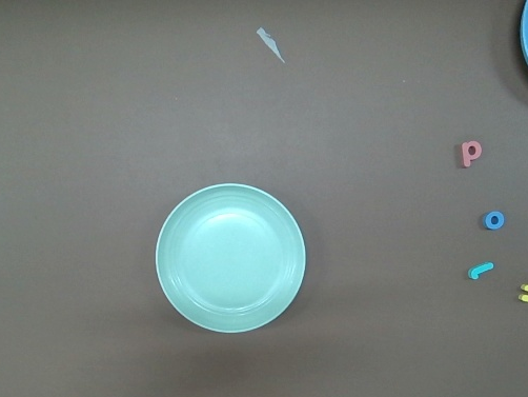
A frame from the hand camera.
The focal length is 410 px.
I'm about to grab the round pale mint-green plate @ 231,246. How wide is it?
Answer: 7.7 inches
